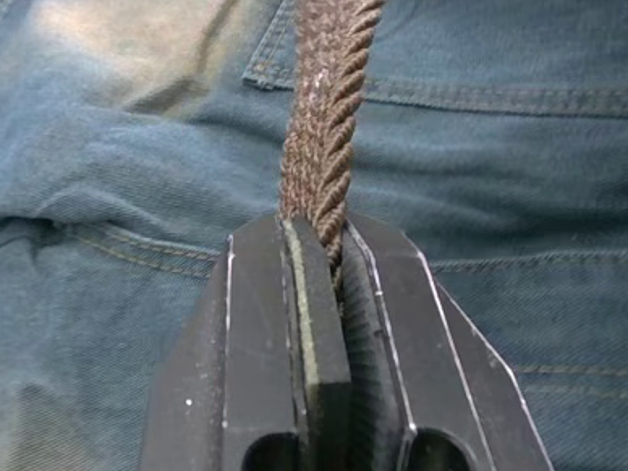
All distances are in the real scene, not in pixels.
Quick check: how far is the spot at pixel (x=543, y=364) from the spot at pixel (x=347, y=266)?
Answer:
0.12 m
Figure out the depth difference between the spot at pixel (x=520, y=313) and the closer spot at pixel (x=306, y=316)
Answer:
0.12 m
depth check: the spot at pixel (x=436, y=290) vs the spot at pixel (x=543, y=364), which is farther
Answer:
the spot at pixel (x=543, y=364)
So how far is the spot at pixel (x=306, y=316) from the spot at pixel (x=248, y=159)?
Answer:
0.18 m
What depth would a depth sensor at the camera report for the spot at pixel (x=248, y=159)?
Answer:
0.24 m
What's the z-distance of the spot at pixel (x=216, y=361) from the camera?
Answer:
0.06 m
